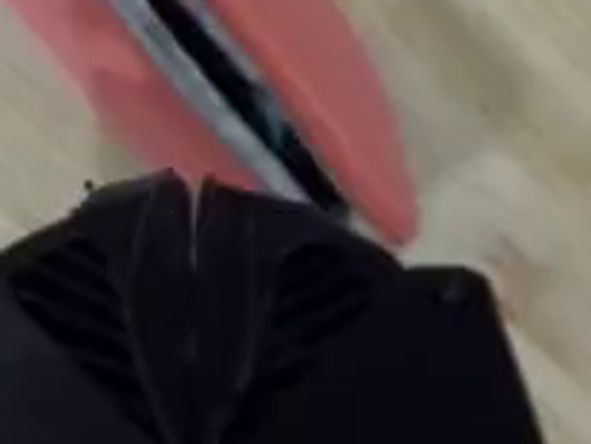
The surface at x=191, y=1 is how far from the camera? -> Approximately 27.5cm.
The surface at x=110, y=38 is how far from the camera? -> Approximately 30.0cm.
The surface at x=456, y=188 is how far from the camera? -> Approximately 42.1cm.
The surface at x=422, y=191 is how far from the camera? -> Approximately 41.8cm.
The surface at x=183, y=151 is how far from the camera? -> Approximately 31.8cm.
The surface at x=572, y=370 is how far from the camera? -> Approximately 46.4cm.
